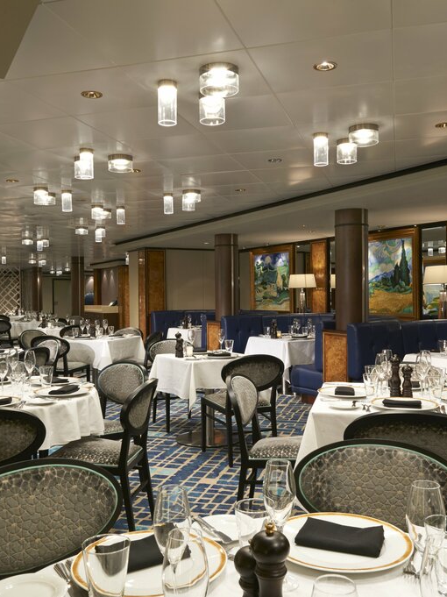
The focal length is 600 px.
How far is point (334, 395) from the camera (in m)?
3.107
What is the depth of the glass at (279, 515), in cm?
110.7
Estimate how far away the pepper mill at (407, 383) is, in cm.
319.0
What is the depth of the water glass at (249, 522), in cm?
126.5
